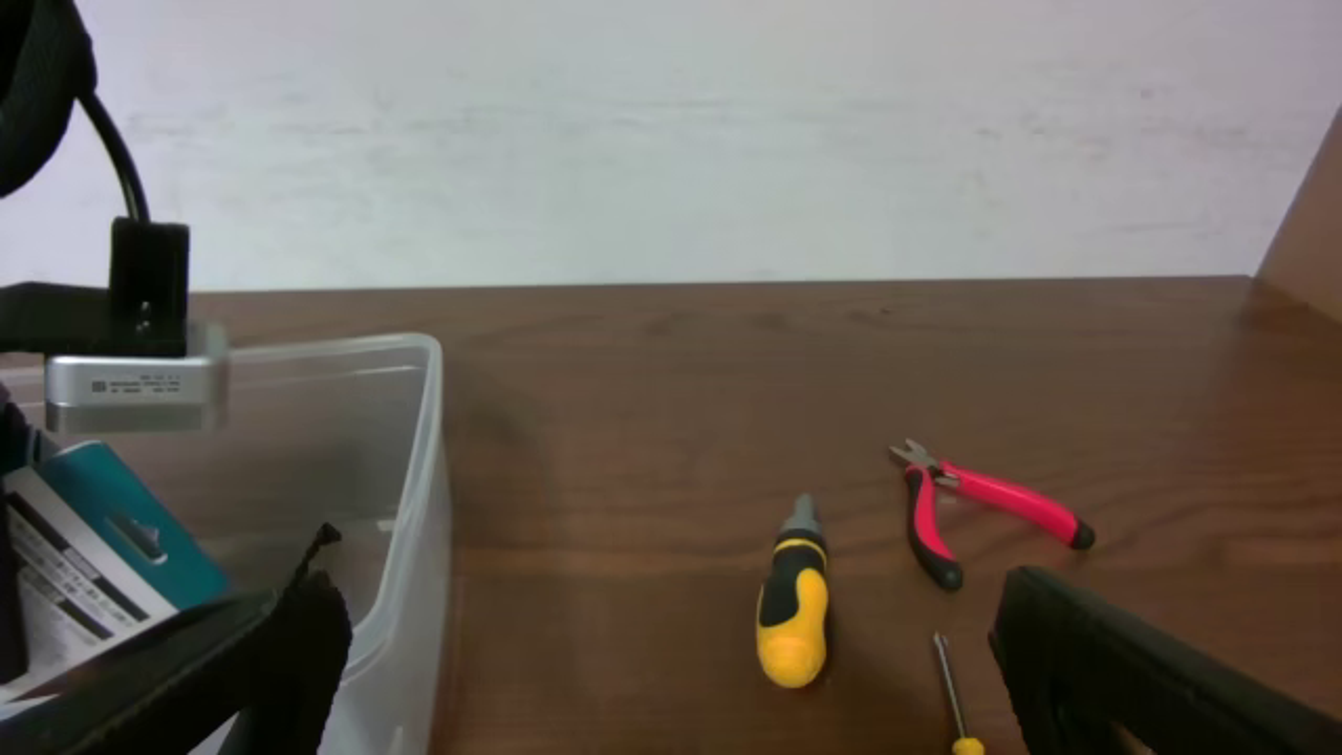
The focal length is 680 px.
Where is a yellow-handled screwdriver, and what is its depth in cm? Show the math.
Location: (793, 594)
Edge pixels: (762, 590), (827, 590)
Size in the image = 827 - 762 = 65 px
True size ≈ 2.6 cm
Depth = focal length · true size / size in the image = 680 · 2.6 / 65 = 27.2 cm
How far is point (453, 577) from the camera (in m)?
0.323
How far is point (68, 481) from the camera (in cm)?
20.6
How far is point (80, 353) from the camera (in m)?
0.176
